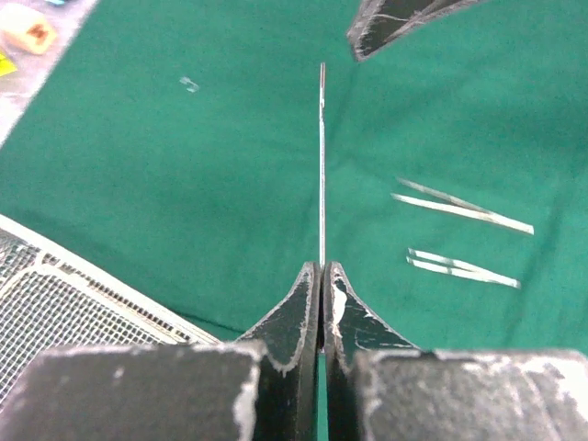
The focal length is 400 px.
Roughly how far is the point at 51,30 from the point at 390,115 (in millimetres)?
362

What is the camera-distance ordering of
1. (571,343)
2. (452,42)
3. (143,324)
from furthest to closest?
(452,42) > (571,343) > (143,324)

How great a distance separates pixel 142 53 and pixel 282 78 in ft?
0.489

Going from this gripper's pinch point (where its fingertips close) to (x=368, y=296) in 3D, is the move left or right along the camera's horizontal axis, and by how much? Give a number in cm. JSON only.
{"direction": "right", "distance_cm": 5.3}

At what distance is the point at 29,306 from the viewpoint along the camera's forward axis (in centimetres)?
34.0

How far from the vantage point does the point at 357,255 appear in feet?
1.134

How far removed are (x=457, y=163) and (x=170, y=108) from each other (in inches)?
11.27

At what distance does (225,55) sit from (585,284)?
0.413m

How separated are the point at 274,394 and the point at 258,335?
4.2 cm

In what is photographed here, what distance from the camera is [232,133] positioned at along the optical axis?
39.1 cm

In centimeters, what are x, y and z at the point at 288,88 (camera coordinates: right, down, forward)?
(-0.5, -13.5, 40.8)

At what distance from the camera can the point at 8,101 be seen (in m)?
0.414

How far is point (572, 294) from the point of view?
1.071ft

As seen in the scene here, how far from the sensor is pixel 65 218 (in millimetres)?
367

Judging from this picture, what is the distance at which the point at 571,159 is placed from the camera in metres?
0.370

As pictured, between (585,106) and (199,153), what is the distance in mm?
399

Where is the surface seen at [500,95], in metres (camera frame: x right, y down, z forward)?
(0.216, -0.132, 0.398)

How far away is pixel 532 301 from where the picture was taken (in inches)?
12.83

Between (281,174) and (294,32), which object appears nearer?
(281,174)

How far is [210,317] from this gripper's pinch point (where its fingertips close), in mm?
209

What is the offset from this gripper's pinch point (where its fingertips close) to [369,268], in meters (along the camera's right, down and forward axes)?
(0.055, 0.023, 0.193)

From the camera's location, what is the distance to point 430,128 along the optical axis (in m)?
0.387

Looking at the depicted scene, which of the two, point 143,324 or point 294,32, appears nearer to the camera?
point 143,324

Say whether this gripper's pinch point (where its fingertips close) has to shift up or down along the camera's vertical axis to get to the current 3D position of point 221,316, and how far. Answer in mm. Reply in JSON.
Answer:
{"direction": "down", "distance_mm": 60}

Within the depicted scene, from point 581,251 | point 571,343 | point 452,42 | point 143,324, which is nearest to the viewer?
point 143,324

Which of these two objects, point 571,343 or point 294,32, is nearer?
point 571,343

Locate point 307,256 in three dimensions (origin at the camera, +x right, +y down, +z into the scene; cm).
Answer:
(1.2, 3.2, 34.8)
